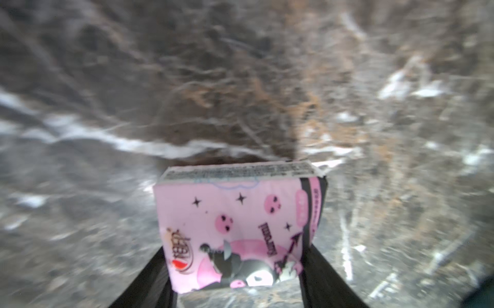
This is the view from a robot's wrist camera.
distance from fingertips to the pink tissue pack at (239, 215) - 35 millimeters
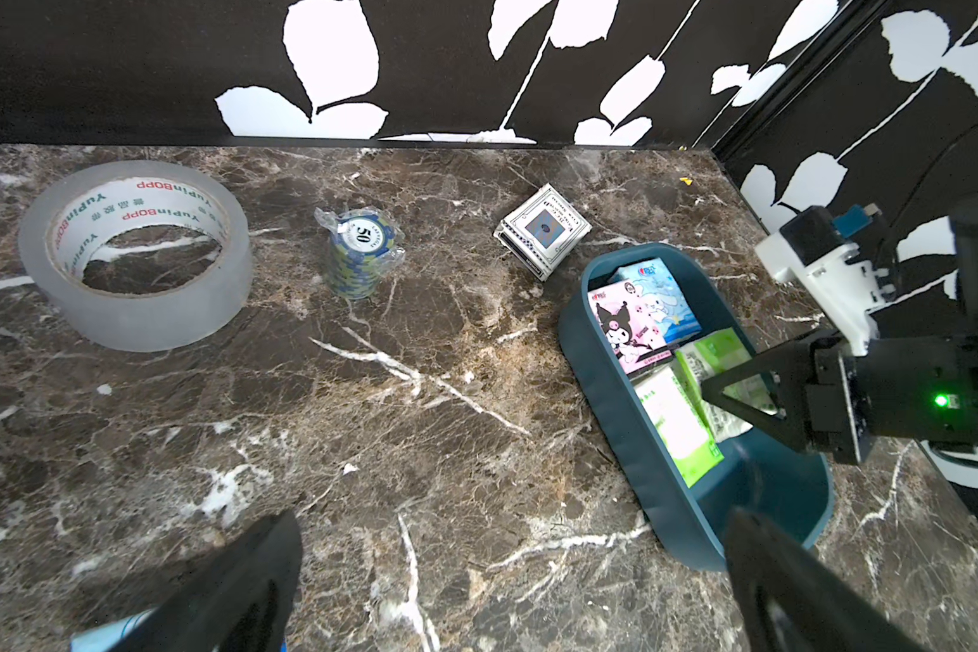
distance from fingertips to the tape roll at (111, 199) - 307 millimeters
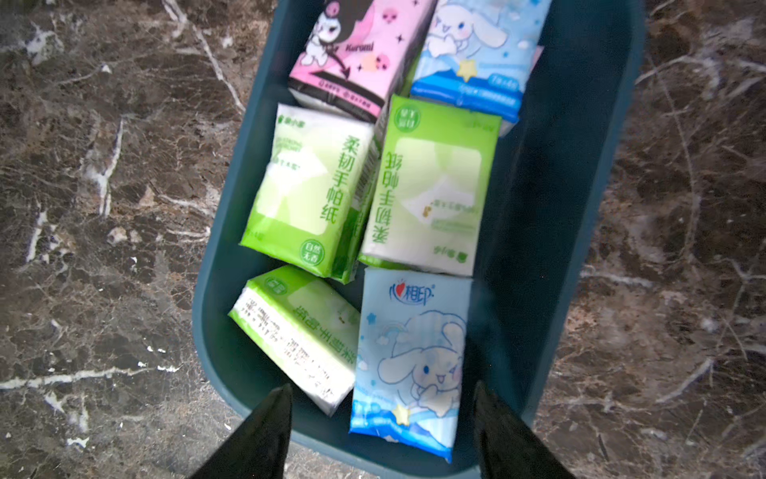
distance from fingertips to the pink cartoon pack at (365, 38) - 149 millimeters
